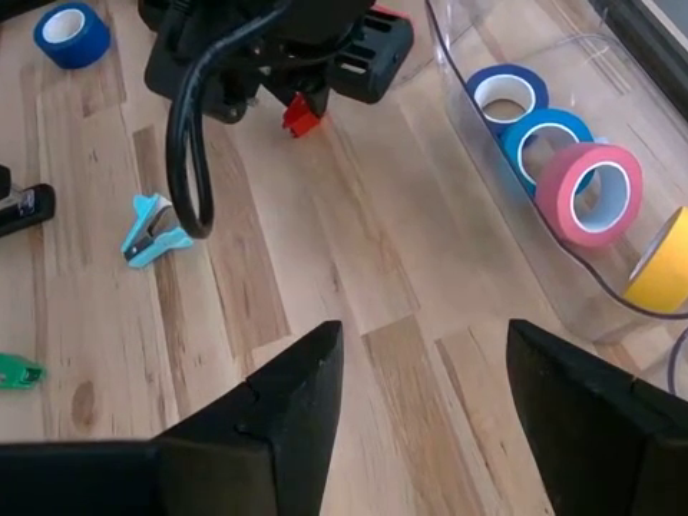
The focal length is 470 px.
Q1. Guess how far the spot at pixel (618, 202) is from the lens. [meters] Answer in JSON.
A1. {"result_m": 0.270}

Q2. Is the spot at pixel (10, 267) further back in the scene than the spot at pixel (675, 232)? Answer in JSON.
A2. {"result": true}

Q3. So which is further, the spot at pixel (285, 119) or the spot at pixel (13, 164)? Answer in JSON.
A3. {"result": "spot at pixel (13, 164)"}

